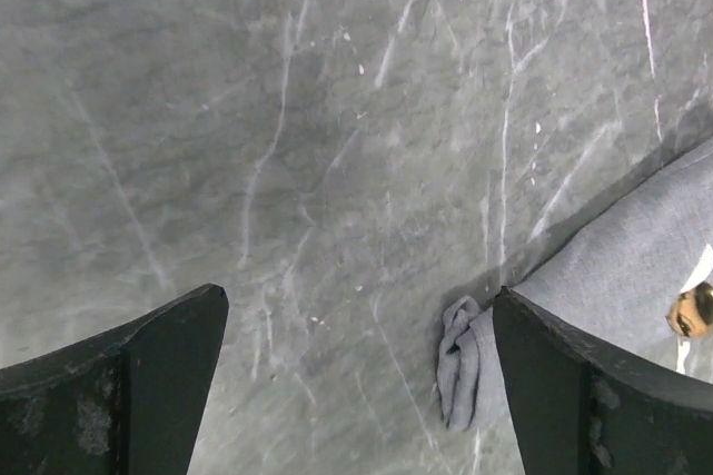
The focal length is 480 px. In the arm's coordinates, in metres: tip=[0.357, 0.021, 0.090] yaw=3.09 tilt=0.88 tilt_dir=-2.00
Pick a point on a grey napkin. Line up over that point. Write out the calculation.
Grey napkin: at (629, 258)
Spot straight below the gripper: (293, 260)
Offset right in the image ≈ 0.189 m
Offset up in the image ≈ -0.005 m
Image right, in the arm's axes = (cos(yaw), sin(yaw)) = (cos(3.09), sin(3.09)) = (-0.999, 0.052)
Image up, in the arm's axes = (-sin(yaw), cos(yaw)) = (-0.052, -0.999)
Move = offset right × image right + offset up × image up = 0.189 × (-0.999, 0.052) + (-0.005) × (-0.052, -0.999) = (-0.189, 0.015) m
New position = tip + move = (0.357, 0.021) + (-0.189, 0.015) = (0.168, 0.036) m
Distance to move = √((-0.189)² + 0.015²) = 0.190 m
Lined up before the move (within 0.02 m)? 0.190 ≥ 0.02, so no
